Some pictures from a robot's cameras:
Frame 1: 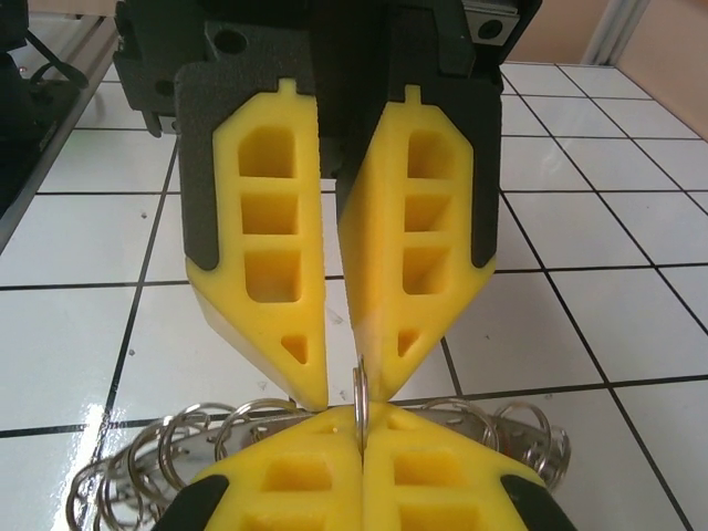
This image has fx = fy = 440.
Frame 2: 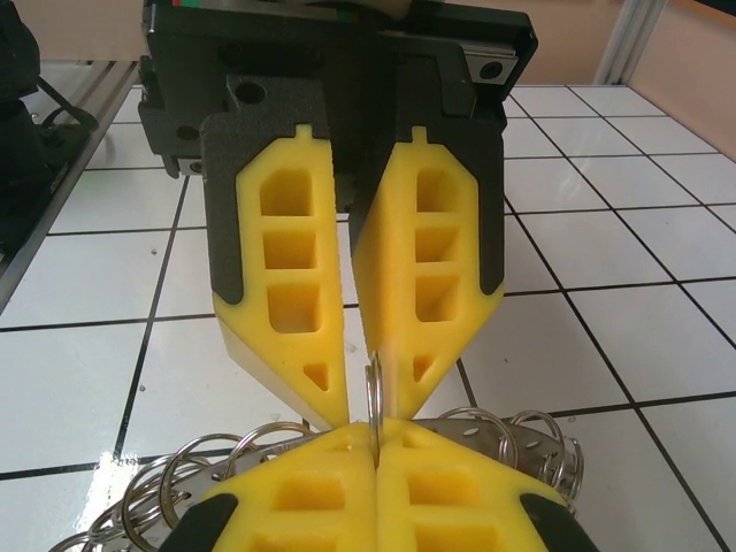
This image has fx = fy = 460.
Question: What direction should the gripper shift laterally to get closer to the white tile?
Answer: Left.

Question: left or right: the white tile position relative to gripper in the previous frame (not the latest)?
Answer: Left.

